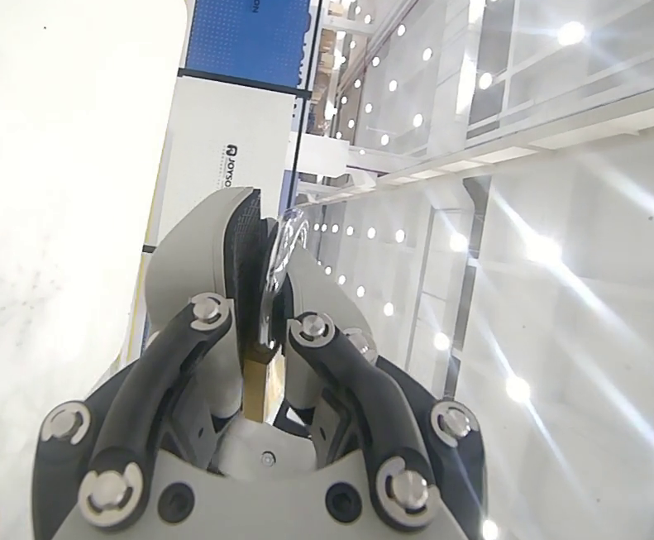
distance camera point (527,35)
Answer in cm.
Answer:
That's 424.4 centimeters.
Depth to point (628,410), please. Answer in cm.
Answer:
Its depth is about 378.3 centimeters.
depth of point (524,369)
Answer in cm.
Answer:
Estimated at 460.6 centimeters.
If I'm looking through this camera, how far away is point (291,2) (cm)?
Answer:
It's about 271.0 centimeters away.
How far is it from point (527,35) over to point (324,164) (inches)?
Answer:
Straight line: 109.2 inches.
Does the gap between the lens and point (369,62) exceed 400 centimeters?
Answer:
yep
